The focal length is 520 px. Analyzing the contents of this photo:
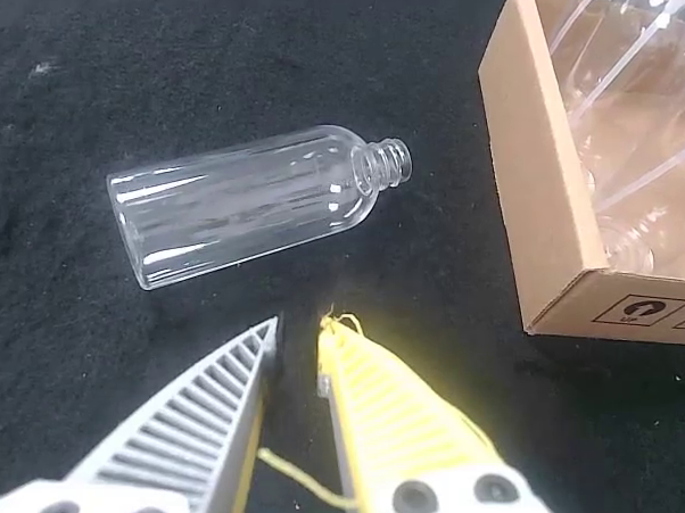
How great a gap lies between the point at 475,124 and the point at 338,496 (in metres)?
0.186

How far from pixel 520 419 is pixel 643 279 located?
6.5cm

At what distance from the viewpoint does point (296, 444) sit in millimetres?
177

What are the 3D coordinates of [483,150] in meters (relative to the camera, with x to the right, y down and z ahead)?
(0.069, -0.052, 0.254)

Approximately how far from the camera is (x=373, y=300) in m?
0.207

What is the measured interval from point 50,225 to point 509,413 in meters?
0.193

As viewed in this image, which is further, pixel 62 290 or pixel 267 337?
pixel 62 290

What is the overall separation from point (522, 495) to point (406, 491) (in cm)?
1.7

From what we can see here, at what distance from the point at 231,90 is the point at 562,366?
0.646 feet

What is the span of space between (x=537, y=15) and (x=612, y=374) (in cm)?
15.6

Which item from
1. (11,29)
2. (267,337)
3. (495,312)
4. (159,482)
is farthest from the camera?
(11,29)

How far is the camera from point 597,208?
24.0 centimetres

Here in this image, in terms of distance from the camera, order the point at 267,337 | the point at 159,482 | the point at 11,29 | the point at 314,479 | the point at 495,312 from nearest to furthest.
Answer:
1. the point at 159,482
2. the point at 267,337
3. the point at 314,479
4. the point at 495,312
5. the point at 11,29

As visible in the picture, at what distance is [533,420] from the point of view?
190 millimetres

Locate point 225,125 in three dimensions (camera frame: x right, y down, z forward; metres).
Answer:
(-0.056, -0.063, 0.246)

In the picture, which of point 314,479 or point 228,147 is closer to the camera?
point 314,479

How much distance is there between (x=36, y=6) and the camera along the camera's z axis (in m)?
0.276

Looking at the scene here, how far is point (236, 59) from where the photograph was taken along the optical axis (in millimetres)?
270

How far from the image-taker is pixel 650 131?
0.891 feet

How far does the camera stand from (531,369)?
0.654ft

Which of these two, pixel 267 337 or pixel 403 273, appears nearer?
pixel 267 337

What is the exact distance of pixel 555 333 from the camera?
0.203 meters

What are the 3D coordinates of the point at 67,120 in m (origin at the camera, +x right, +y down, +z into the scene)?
(-0.127, -0.063, 0.238)
